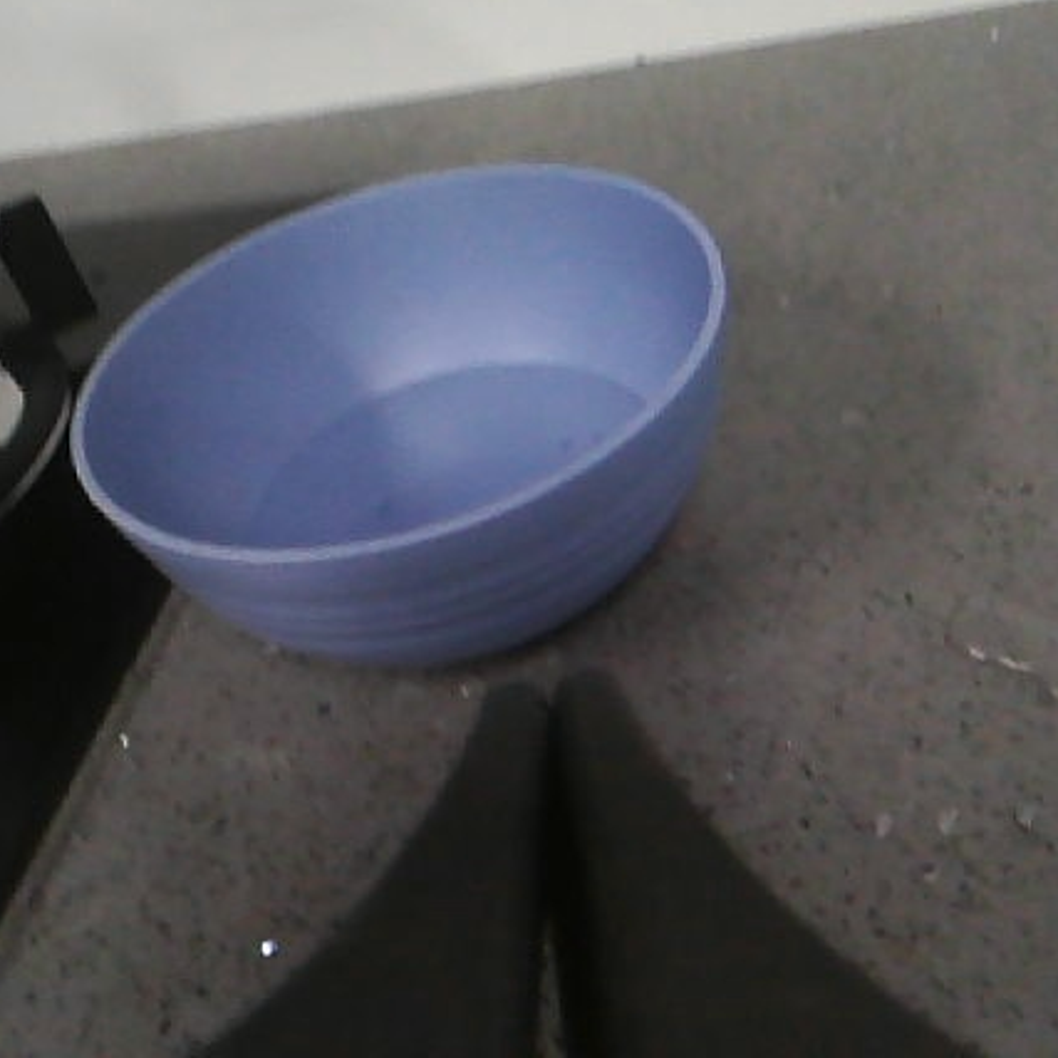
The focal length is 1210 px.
Give your best guess for how wide the light-blue ribbed bowl is. (Unit: inches) Just the number. -> 5.5
Camera distance of the light-blue ribbed bowl? (Unit: inches) Just the number. -> 13.2
